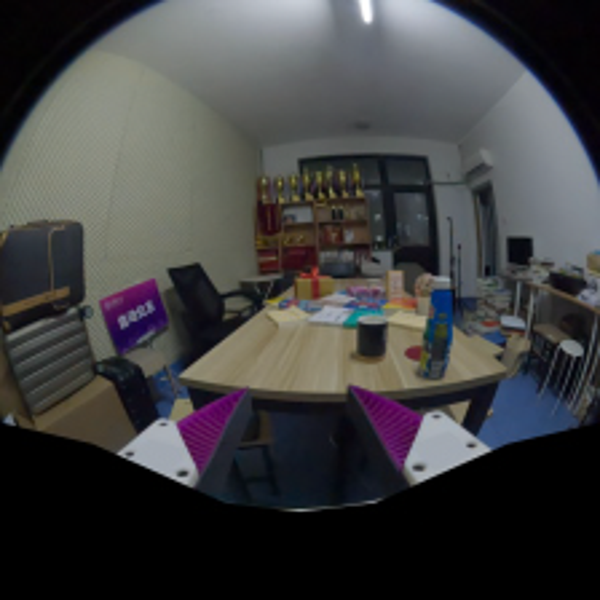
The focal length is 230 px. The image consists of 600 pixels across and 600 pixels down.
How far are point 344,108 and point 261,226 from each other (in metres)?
2.338

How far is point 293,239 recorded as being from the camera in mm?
3694

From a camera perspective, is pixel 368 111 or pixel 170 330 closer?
pixel 170 330

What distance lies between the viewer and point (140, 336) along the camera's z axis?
141.2cm

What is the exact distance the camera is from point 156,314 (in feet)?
5.290

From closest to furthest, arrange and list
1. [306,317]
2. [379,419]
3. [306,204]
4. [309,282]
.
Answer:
[379,419] < [306,317] < [309,282] < [306,204]

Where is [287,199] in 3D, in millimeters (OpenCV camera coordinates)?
(-223, -1632, 3615)

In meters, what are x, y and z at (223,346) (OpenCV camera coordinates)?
(-0.250, 0.155, 0.713)

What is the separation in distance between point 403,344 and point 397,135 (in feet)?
13.471

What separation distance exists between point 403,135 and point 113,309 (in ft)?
15.149

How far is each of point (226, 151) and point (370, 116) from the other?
2186 millimetres

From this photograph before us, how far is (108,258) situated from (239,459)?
5.022ft

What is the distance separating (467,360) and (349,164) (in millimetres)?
3859

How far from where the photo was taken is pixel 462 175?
9.986ft

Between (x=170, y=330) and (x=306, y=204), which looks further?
(x=306, y=204)

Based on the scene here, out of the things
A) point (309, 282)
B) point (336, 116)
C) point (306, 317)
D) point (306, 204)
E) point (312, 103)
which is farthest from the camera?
point (306, 204)

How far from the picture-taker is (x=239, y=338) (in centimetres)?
78.3

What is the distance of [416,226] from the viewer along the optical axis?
3443 millimetres

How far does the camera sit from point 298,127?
297.0 centimetres

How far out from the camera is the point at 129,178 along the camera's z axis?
3.960 ft

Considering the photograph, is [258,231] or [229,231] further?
[258,231]

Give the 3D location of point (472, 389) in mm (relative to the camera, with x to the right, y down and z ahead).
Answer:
(399, 212, 401)

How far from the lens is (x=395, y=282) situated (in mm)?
1149
